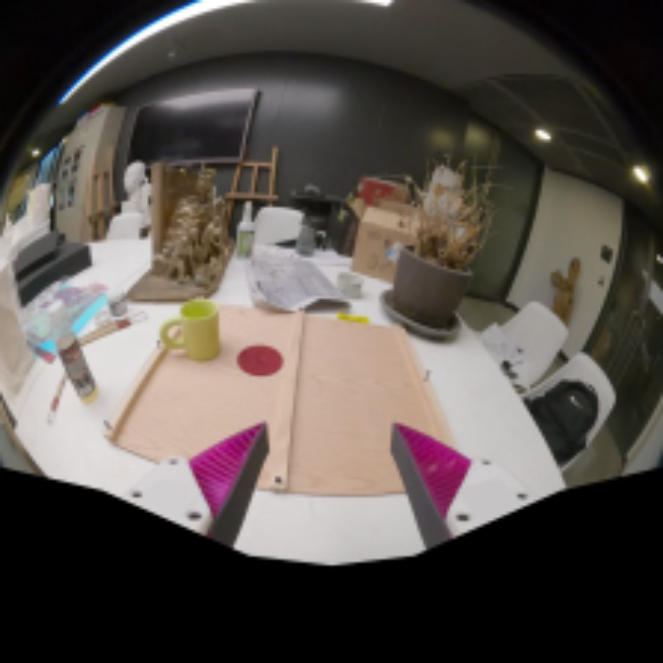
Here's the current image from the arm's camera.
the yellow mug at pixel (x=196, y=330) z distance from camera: 416 mm
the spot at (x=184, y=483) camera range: 74 mm
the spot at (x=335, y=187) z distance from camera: 2338 mm
